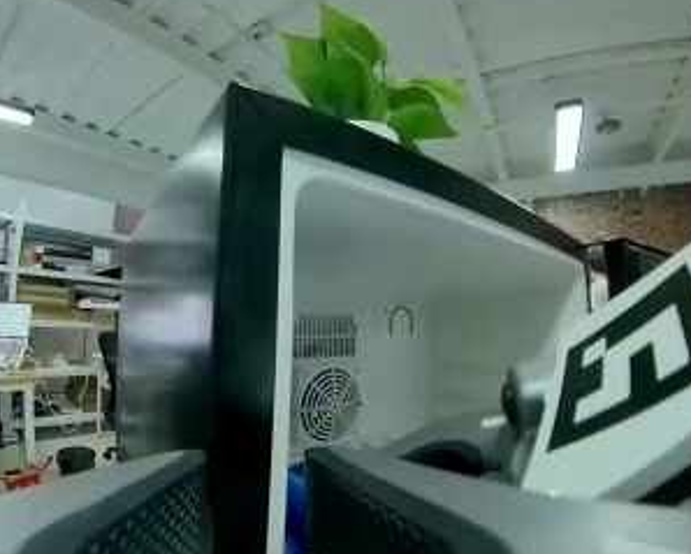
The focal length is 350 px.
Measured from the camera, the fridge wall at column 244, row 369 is 0.104 m away.
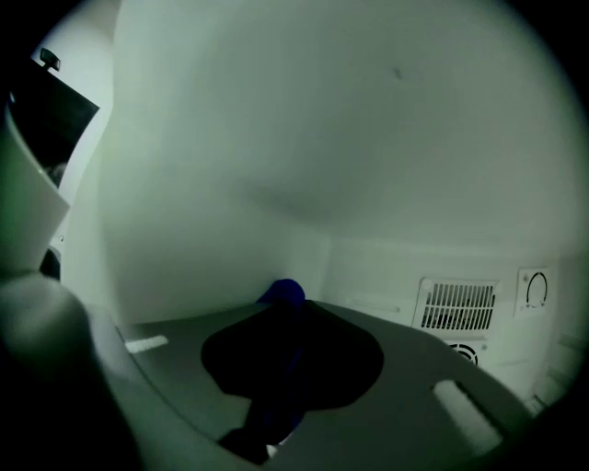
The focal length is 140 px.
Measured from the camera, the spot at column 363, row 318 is 0.070 m away.
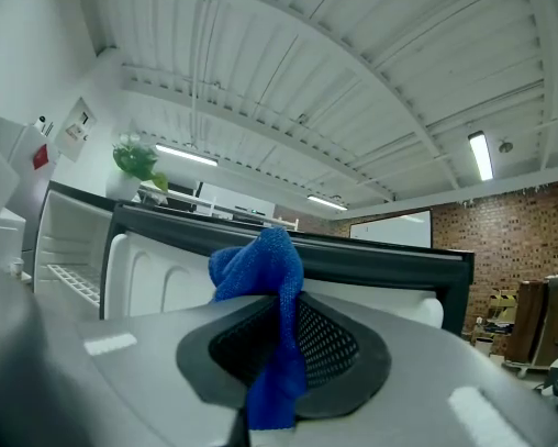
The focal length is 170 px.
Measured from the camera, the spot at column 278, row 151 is 2.829 m away.
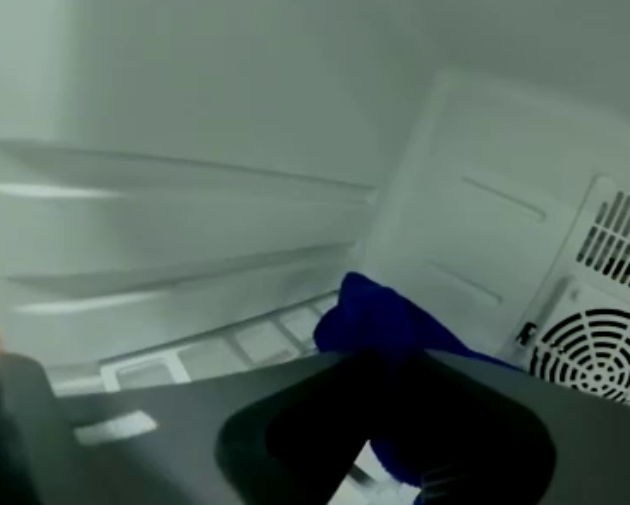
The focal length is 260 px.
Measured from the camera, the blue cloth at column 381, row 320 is 0.116 m away.
